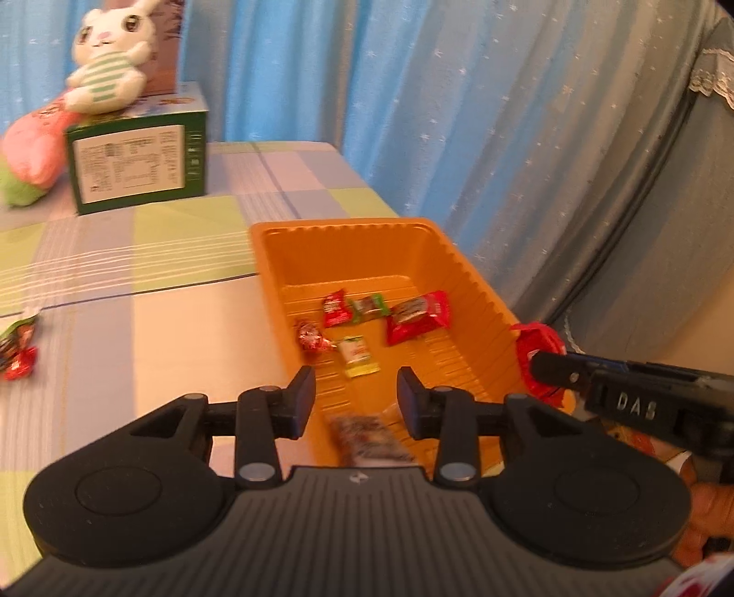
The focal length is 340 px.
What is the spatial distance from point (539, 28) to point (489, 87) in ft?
0.765

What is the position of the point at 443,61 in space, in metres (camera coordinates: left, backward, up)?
(-0.194, -0.637, 0.521)

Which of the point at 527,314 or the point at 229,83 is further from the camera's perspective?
the point at 527,314

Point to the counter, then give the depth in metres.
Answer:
(152, 317), 0.289 metres

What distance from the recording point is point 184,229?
0.388 m

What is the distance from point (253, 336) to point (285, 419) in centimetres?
22.8

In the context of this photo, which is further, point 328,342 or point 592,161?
point 592,161

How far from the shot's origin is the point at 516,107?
748 mm

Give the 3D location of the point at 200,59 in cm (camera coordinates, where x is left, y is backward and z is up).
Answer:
(30.5, -50.2, 45.0)

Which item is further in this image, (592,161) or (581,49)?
(592,161)

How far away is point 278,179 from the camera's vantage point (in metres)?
0.532

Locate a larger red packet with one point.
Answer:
(419, 317)

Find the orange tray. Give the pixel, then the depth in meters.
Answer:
[464,266], 0.351 meters

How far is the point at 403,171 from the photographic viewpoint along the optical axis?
2.758 ft

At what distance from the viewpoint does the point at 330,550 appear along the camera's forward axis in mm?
41

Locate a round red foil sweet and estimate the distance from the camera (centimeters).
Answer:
(313, 336), 30.4 centimeters

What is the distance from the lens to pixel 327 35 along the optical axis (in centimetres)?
56.4

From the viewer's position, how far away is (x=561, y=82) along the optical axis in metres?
0.687

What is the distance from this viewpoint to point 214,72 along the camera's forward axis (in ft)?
1.746

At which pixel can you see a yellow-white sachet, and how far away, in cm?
[358, 356], 30.0 cm

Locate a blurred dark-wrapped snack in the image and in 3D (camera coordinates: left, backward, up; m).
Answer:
(372, 439), at (-0.009, -0.205, -0.095)

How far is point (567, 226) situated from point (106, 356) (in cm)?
118.5

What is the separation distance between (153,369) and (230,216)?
0.243 m
